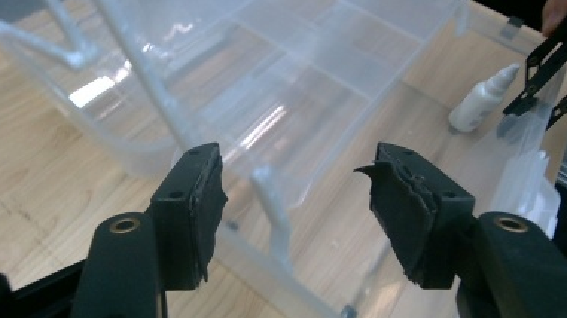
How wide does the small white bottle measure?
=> 2.9 centimetres.
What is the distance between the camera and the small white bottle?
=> 32.9 centimetres.
